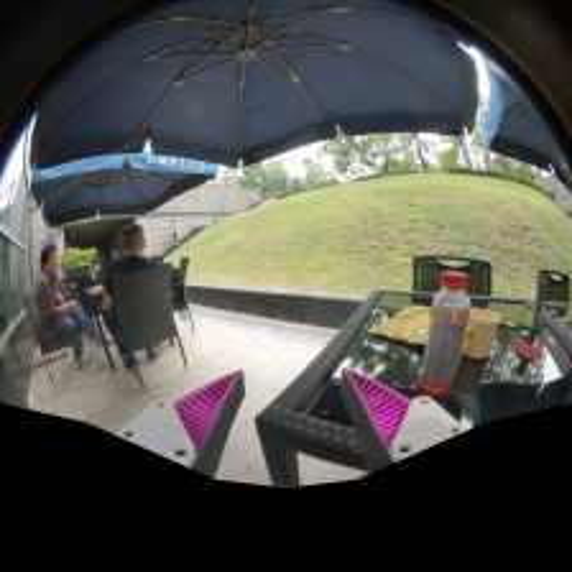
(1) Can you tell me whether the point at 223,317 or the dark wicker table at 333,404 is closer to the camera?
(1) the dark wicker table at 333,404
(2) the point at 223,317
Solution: (1) the dark wicker table at 333,404
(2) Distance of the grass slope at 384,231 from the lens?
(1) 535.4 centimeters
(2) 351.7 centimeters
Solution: (2) 351.7 centimeters
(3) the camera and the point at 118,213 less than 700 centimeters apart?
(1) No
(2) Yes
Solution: (2) Yes
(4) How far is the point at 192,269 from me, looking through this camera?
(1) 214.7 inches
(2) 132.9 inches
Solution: (1) 214.7 inches
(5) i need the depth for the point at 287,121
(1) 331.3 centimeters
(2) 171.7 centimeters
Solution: (2) 171.7 centimeters
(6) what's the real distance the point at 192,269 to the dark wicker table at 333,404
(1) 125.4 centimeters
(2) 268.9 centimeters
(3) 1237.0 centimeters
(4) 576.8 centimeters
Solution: (4) 576.8 centimeters
